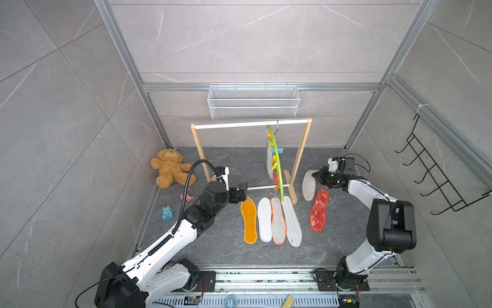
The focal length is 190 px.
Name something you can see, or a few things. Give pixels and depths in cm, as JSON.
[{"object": "yellow fuzzy insole", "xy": [249, 212], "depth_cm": 94.2}, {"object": "white foam insole", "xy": [265, 221], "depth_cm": 90.6}, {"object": "red orange-edged insole", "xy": [318, 211], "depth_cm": 94.6}, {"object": "white wire mesh basket", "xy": [230, 106], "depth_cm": 95.1}]
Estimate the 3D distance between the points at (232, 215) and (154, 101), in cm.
73.9
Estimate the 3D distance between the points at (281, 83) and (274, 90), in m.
0.044
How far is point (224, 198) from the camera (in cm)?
62.0
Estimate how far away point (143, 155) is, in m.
0.980
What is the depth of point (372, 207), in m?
0.513
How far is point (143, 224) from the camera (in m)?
0.961
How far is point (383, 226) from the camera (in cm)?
48.0
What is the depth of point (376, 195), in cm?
54.9
